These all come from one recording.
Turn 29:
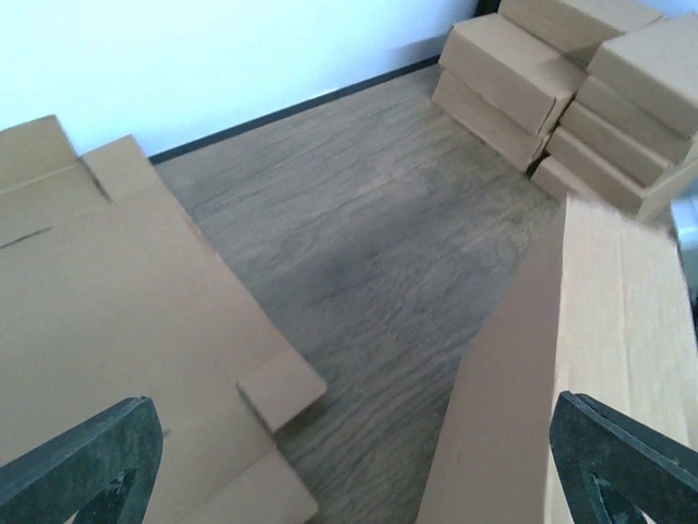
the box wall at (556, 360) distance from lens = 0.161m
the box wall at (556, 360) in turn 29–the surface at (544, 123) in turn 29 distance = 0.448m
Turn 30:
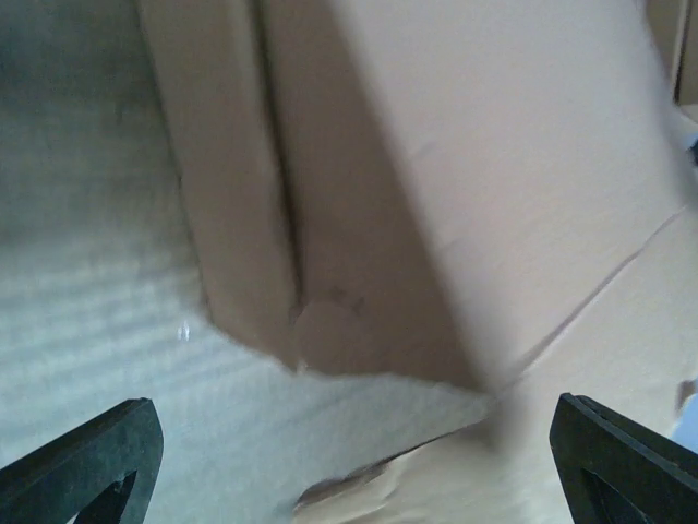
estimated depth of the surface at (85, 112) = 0.140m
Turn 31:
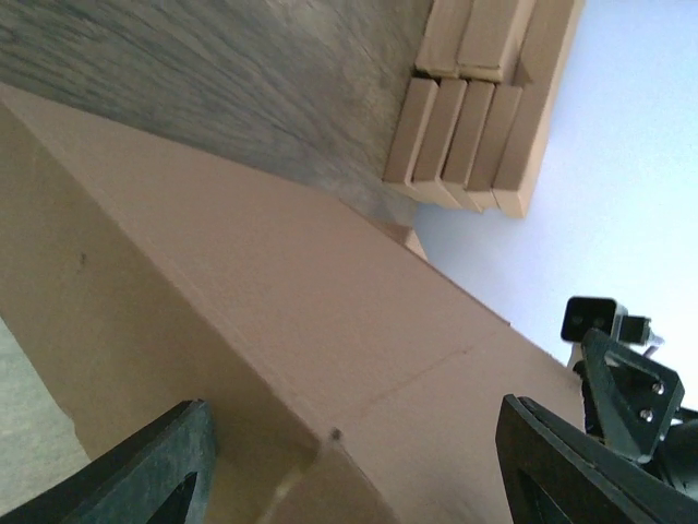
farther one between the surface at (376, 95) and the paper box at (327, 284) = The surface at (376, 95)
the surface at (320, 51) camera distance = 0.357m
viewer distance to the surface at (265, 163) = 0.338m
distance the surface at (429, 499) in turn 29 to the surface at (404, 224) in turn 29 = 0.289m
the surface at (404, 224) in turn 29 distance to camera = 0.495m
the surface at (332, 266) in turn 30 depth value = 0.117m
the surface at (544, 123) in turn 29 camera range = 0.523m
